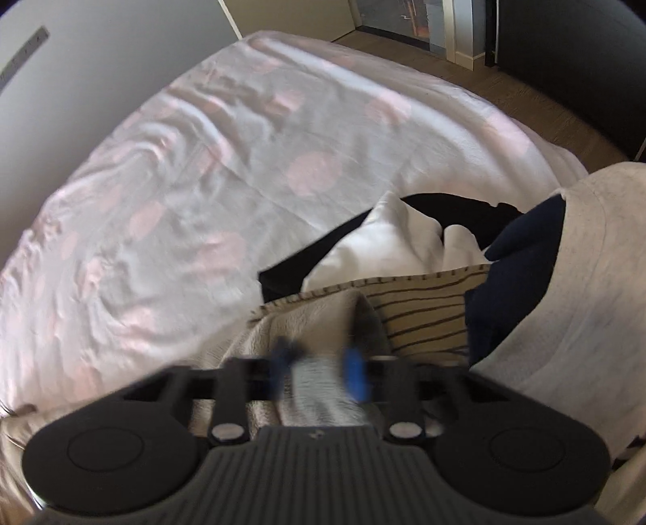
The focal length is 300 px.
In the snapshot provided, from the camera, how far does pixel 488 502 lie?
0.110ft

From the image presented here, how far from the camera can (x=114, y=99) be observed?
1.072m

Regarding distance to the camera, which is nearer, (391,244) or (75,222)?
(391,244)

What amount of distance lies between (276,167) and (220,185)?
84mm

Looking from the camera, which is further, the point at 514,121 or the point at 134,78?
the point at 134,78

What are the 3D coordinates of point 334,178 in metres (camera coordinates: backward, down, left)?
(-0.349, -0.111, -0.020)

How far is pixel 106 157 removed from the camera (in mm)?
601

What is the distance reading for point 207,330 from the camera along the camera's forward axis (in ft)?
1.013

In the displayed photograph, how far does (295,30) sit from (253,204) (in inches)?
59.25

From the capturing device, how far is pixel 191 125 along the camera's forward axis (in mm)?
501

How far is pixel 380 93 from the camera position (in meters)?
0.397

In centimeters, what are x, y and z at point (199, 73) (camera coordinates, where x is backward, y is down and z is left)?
(-64.3, -53.4, 31.8)

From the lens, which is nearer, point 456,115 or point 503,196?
point 503,196

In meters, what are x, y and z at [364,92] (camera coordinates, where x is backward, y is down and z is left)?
(-0.410, -0.280, -0.073)

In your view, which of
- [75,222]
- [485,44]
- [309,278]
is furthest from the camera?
[485,44]

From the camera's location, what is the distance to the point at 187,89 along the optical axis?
0.608 meters

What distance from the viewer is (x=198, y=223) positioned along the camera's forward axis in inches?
14.88

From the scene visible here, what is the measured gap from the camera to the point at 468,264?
208 mm

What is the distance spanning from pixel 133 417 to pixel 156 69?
5.374 ft

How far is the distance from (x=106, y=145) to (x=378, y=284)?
0.843m

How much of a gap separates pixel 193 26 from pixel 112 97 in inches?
20.99

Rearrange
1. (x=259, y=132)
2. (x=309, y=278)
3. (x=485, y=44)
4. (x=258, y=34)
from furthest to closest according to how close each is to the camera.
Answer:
(x=485, y=44), (x=258, y=34), (x=259, y=132), (x=309, y=278)

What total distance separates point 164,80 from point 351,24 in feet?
3.981
